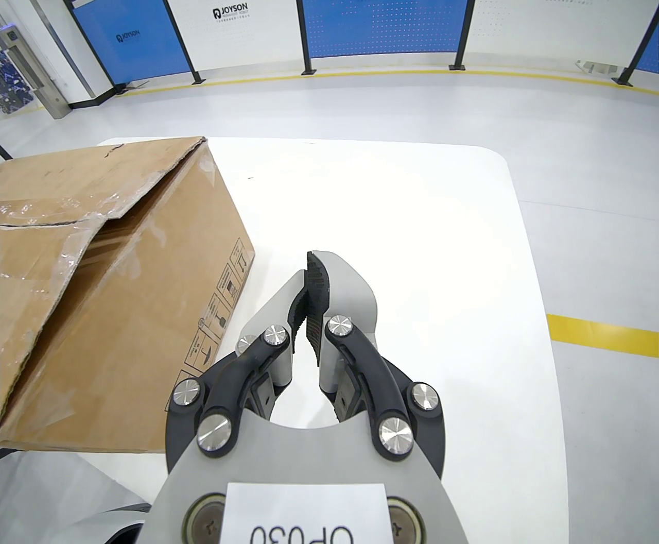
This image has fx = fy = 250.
Q1. Along the camera's viewing axis, how much farther is the spot at pixel (329, 120) than the spot at pixel (100, 385) in inches?
A1. 67

Q2. I need to know which is nearer the camera, the spot at pixel (230, 342) or the spot at pixel (103, 381).
A2. spot at pixel (103, 381)

Q3. Estimate the distance that separates the spot at pixel (77, 260) and the spot at pixel (329, 120). Use inches.
A3. 82

Q4. Can you tell how far the spot at pixel (461, 253) is from the camera in inches?
A4. 12

